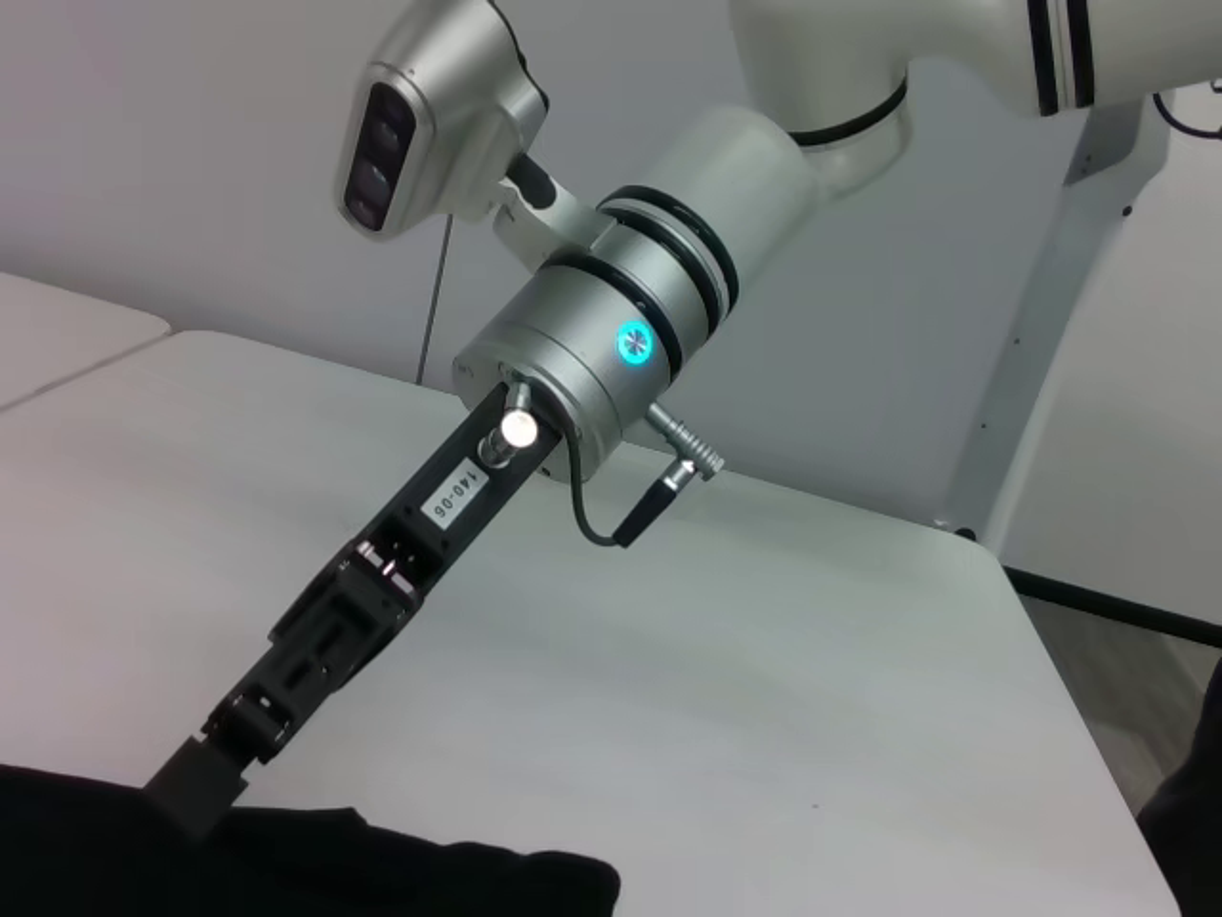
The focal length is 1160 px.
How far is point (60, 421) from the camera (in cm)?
61.7
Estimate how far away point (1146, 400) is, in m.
2.42
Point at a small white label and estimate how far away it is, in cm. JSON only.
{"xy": [455, 493], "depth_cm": 34.1}
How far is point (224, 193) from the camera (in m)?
0.79
